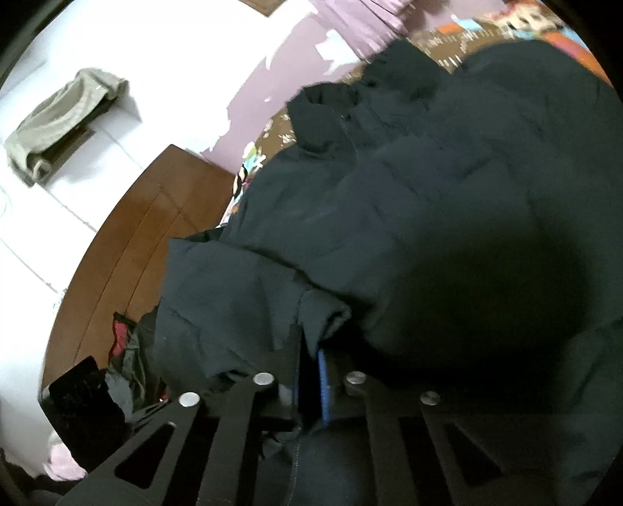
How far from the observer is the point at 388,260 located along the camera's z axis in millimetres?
137

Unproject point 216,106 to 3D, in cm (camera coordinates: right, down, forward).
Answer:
(-45.6, -82.8, 92.4)

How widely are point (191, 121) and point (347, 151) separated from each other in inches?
47.54

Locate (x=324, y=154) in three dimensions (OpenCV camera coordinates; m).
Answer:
(0.023, -0.152, 0.285)

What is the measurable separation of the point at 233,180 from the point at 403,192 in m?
1.301

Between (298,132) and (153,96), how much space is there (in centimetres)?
125.5

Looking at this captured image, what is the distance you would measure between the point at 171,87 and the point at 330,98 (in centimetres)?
115.2

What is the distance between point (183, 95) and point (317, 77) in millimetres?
693

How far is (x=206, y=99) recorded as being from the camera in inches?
34.95

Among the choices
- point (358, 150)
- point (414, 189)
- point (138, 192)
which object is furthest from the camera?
point (138, 192)

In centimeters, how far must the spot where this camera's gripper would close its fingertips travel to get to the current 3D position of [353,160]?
20.8

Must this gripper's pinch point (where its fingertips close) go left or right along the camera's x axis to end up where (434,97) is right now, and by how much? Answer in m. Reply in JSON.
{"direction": "right", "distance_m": 0.135}

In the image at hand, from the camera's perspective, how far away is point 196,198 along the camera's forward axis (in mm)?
1082

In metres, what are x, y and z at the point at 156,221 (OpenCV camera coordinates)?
(-0.684, -0.226, 0.916)

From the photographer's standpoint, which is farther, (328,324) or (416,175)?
(416,175)

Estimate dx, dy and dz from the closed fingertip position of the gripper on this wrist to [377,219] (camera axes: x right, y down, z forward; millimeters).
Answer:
(49, -73, 33)

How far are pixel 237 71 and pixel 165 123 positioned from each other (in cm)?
56.3

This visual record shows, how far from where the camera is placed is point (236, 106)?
0.923 meters

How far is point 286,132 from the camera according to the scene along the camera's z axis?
633mm

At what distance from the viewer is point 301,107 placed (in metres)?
0.273

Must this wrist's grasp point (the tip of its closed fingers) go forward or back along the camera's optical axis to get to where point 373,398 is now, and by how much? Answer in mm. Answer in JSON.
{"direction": "back", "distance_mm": 59}

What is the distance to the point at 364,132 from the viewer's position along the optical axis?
0.828 ft

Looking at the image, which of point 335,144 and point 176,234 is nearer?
point 335,144

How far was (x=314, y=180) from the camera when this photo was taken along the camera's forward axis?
26.9cm

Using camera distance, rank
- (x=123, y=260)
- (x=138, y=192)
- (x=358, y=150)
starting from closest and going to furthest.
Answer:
(x=358, y=150), (x=123, y=260), (x=138, y=192)

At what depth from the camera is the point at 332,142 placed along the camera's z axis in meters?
0.280

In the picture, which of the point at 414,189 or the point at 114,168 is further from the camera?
the point at 114,168
